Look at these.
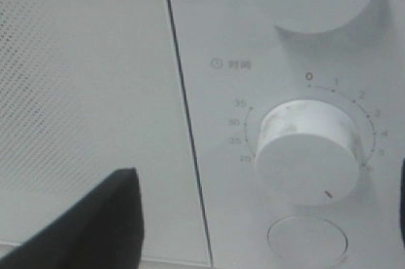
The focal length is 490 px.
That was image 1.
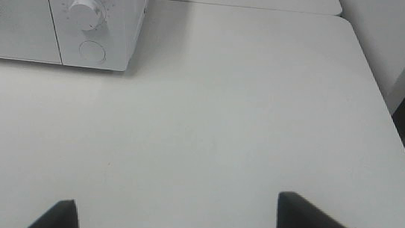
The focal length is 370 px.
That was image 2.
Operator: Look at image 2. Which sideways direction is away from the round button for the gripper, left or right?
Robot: right
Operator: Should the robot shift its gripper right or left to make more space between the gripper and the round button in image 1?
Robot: left
